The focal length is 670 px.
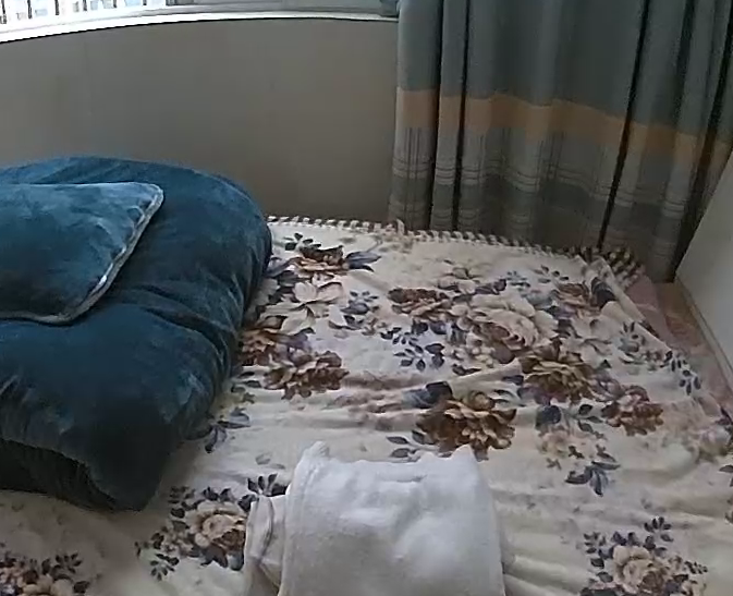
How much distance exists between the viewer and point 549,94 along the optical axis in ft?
5.264

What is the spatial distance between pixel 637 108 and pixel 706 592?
1209mm

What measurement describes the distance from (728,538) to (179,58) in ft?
5.539

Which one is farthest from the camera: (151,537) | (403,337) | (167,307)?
(403,337)

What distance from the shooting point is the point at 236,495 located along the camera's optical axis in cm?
94.0

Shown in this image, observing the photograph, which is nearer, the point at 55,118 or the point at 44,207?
the point at 44,207

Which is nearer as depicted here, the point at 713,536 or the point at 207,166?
the point at 713,536

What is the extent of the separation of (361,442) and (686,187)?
1.219 metres

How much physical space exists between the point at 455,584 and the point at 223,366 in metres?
0.563

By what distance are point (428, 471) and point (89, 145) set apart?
149.1cm

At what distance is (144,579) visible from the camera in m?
0.795

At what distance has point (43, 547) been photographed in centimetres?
81.4

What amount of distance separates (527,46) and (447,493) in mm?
1199

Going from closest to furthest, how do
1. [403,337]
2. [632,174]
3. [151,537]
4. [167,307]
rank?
1. [151,537]
2. [167,307]
3. [403,337]
4. [632,174]

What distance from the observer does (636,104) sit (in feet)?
5.203

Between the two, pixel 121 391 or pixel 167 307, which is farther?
pixel 167 307

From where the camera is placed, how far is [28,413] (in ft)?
2.632

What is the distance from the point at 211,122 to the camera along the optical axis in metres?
1.779

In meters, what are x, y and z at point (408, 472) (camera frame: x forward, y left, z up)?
(0.828, -0.056, -0.221)

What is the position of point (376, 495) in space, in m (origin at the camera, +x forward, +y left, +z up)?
(0.785, -0.014, -0.239)

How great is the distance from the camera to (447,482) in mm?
808

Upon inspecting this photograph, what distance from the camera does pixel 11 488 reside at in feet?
2.910

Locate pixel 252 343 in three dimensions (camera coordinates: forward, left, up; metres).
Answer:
(1.229, 0.213, -0.085)
